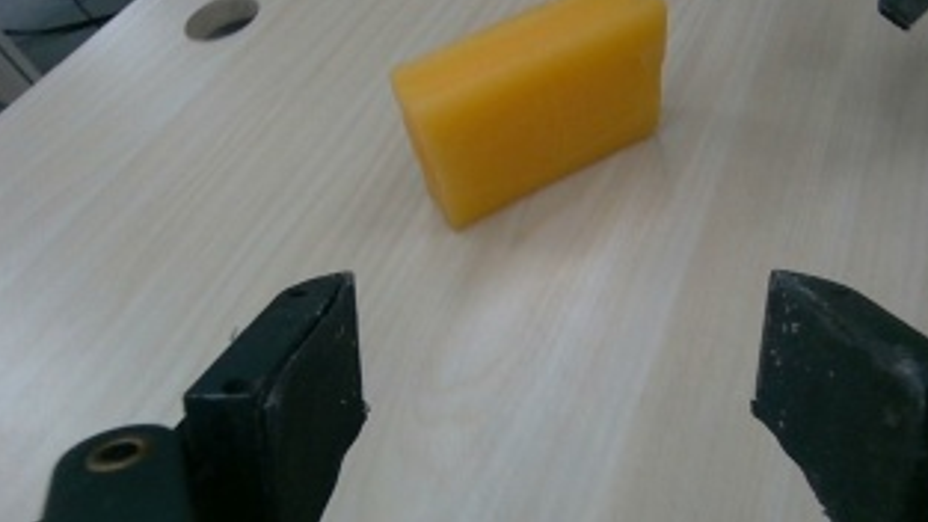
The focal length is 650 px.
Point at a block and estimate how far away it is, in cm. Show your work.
Location: (535, 96)
Edge pixels: (416, 153), (666, 43)
Size in the image = √((666 - 416)² + (153 - 43)²) = 273 px
Real size ≈ 10.8 cm
Distance = focal length · real size / size in the image = 650 · 10.8 / 273 = 25.7 cm
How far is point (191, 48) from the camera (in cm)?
39.7
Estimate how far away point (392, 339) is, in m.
0.256
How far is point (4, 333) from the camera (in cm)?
28.1
